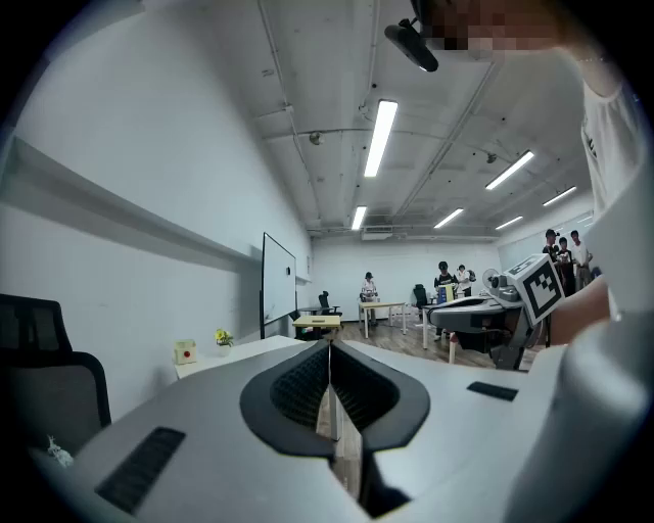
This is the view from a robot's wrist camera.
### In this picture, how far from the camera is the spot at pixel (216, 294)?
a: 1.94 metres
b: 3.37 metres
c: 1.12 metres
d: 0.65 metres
c

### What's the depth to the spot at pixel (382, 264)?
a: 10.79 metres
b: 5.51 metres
b

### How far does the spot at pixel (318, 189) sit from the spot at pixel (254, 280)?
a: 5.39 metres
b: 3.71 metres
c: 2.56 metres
c

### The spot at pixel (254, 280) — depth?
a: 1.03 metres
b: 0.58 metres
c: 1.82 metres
c

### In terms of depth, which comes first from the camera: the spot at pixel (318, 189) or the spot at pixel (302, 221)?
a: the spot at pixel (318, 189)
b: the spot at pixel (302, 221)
a

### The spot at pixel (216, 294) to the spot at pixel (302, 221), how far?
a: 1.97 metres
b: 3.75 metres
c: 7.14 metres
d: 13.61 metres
b

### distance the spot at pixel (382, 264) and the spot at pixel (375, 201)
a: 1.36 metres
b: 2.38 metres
b

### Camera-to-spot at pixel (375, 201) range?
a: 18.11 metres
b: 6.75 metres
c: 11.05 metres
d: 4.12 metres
d

